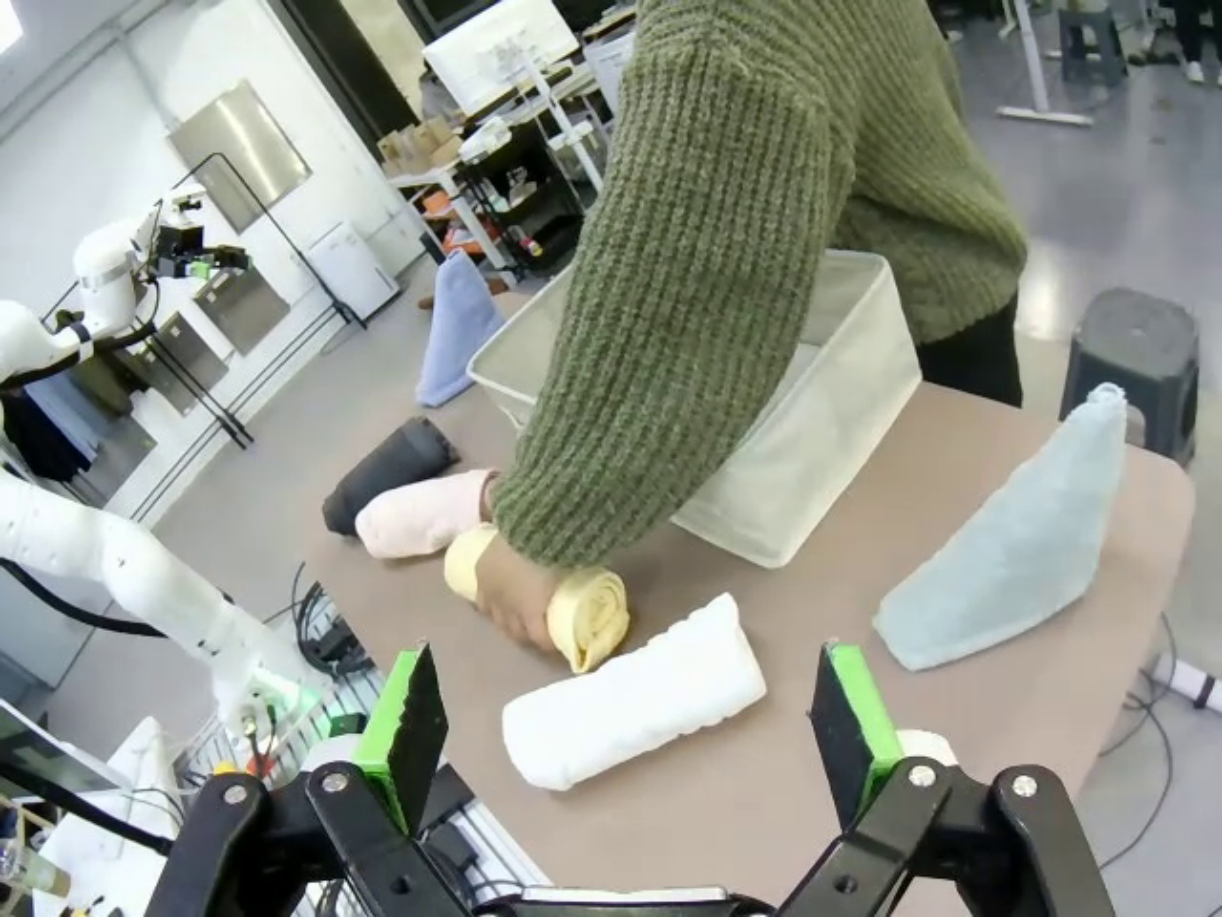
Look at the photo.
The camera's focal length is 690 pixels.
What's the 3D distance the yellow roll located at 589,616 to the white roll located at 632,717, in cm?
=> 11.3 cm
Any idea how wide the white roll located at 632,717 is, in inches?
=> 3.1 in
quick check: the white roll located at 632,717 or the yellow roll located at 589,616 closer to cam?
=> the white roll
